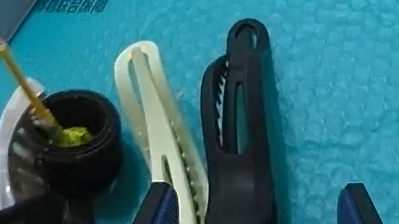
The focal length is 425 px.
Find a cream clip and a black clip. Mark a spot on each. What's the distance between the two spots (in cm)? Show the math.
Cream clip: at (169, 162), depth ≈ 15.5 cm
Black clip: at (238, 141), depth ≈ 14.1 cm
Gap across the image ≈ 2.8 cm
Depth gap = 15.5 - 14.1 = 1.4 cm
Distance = sqrt(gap across the image^2 + depth gap^2) = sqrt(2.8^2 + 1.4^2) = 3.1 cm
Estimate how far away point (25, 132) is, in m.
0.15
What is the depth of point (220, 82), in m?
0.16
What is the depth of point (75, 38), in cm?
23.2
